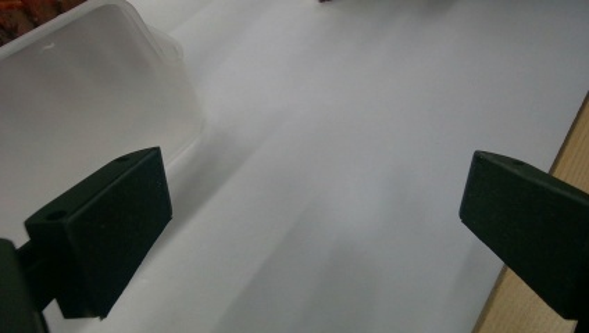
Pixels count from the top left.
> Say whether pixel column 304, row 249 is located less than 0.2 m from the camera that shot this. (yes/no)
yes
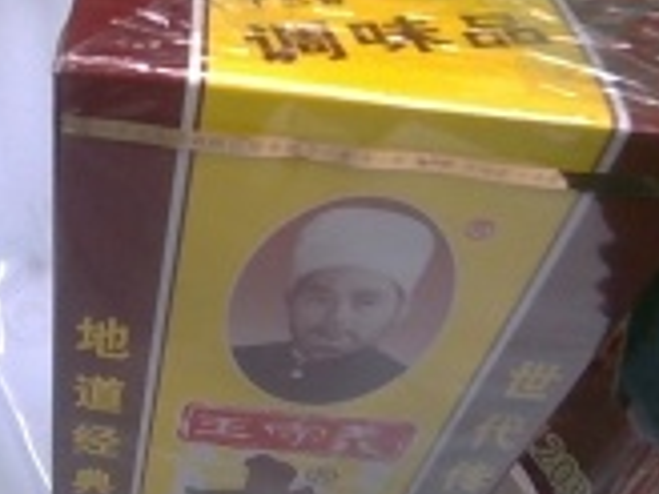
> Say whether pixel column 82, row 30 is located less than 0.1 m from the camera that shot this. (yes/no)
yes
